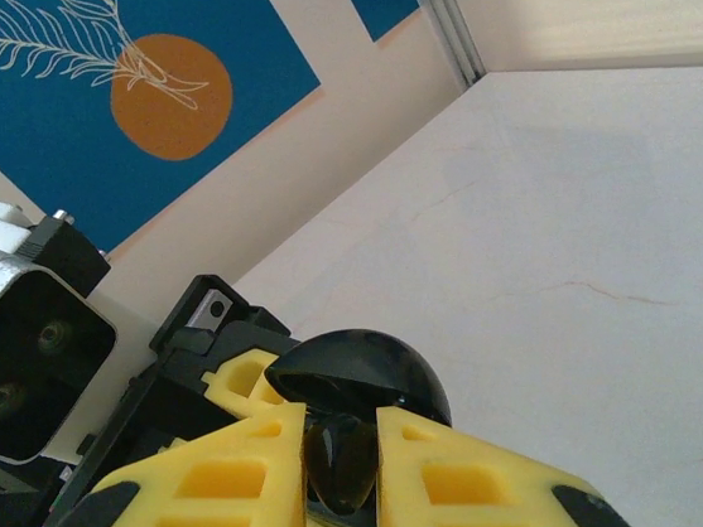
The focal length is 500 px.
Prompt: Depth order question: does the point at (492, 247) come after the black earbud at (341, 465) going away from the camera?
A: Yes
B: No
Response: A

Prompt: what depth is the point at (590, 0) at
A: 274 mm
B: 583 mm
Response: B

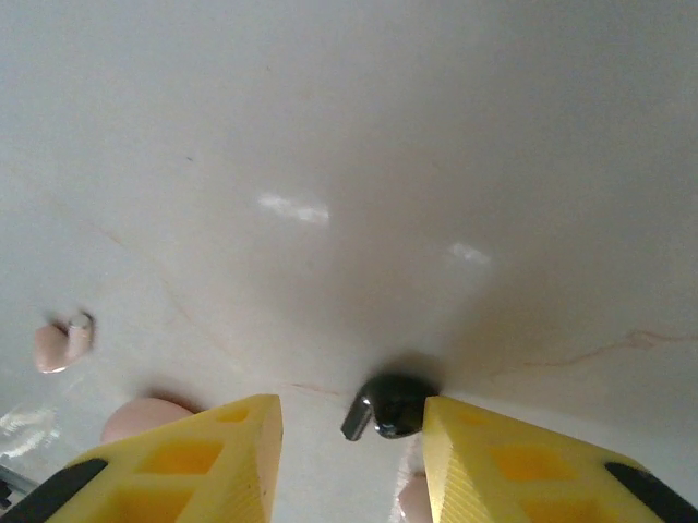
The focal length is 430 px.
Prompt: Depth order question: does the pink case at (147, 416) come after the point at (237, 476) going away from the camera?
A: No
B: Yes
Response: B

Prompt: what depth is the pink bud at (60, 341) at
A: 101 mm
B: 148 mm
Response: B

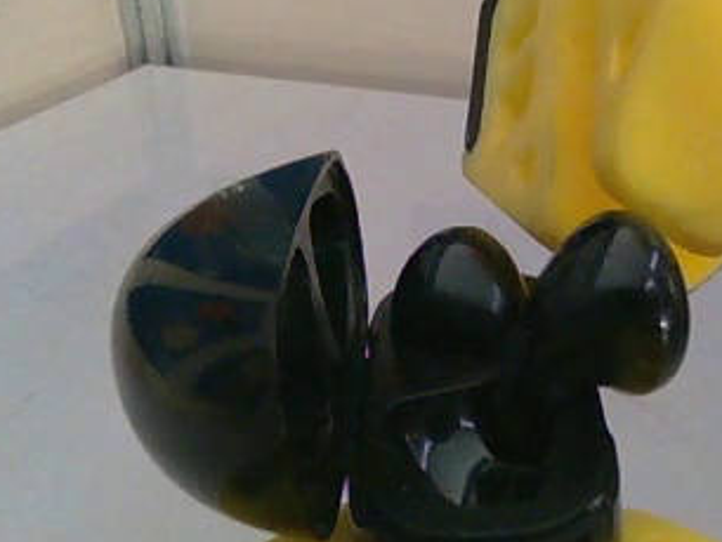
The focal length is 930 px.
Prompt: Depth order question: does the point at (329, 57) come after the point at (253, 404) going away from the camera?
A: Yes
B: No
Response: A

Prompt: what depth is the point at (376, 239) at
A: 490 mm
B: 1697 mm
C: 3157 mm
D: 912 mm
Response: A

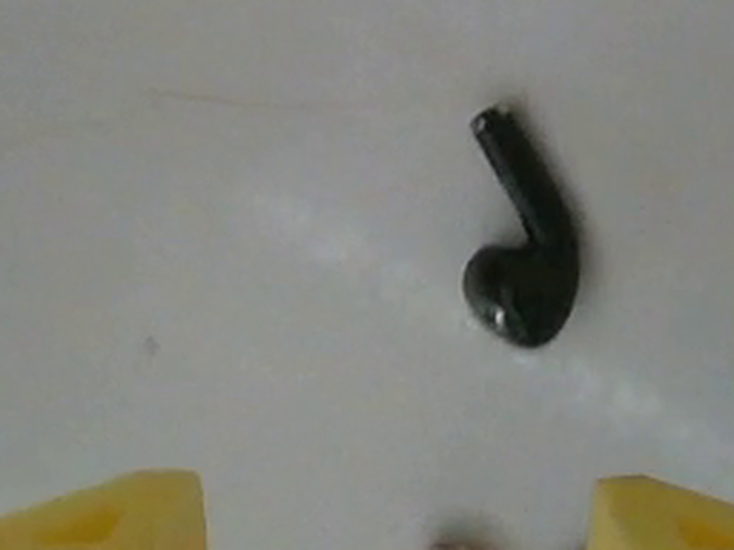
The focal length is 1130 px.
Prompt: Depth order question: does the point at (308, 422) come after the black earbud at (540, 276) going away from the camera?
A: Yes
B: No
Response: A

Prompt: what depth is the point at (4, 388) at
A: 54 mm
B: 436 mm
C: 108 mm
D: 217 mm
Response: D

